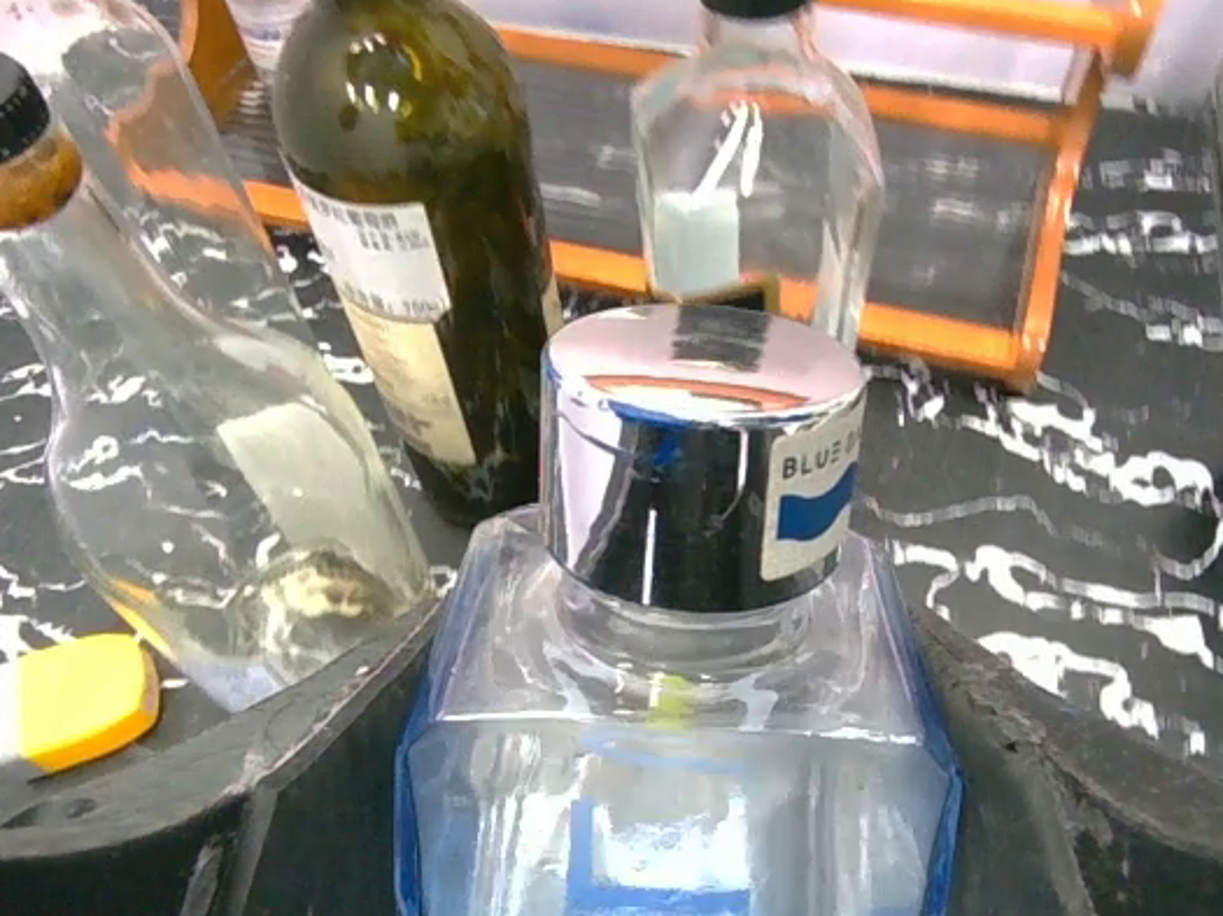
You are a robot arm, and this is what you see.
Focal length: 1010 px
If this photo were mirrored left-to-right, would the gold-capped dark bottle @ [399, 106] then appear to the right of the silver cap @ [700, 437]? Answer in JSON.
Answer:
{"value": "yes"}
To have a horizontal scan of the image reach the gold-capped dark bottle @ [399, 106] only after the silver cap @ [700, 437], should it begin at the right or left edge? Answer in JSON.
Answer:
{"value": "right"}
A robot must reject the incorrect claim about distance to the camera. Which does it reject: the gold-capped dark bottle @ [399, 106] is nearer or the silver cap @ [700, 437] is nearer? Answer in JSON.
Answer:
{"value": "the gold-capped dark bottle is nearer"}
